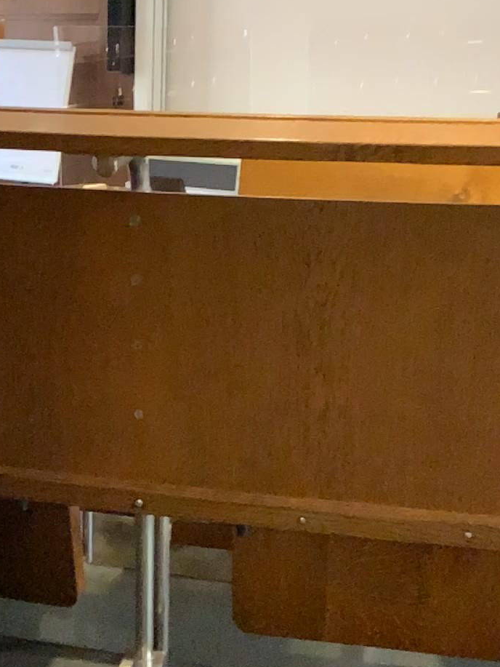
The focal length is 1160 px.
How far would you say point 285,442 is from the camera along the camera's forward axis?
1.53 m

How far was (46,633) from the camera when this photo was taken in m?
2.13

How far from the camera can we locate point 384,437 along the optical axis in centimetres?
151

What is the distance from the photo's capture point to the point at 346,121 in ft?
4.37

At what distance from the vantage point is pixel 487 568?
1650 millimetres

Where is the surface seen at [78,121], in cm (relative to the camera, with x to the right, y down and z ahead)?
(-20, -25, 137)

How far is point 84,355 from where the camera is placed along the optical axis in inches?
60.8

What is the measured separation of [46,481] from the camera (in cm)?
162

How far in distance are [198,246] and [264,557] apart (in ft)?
1.62

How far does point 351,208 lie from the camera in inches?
56.1

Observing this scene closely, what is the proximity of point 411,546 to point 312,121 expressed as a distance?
2.07 ft

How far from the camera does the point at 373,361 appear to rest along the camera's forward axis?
148 cm

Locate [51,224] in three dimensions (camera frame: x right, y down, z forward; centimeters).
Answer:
(-26, -14, 150)

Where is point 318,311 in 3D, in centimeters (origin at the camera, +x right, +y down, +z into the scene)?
(9, -3, 147)
